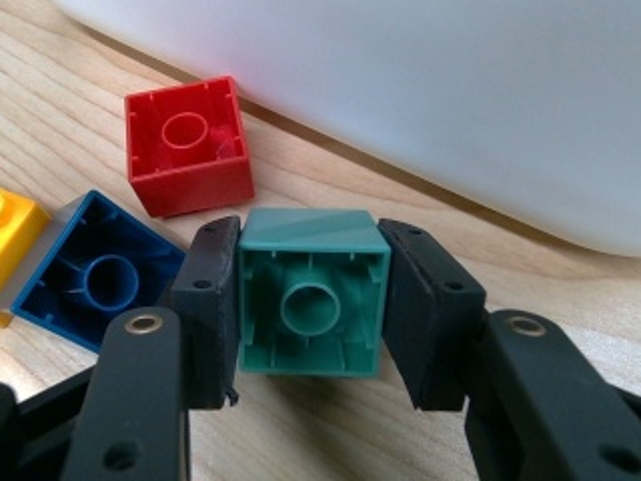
The depth of the blue block @ <99, 267> is 4.1 in.
In this image, the depth of the red block @ <187, 147> is roughly 4.6 in.
Edge to edge, the red block @ <187, 147> spans 1.2 in.
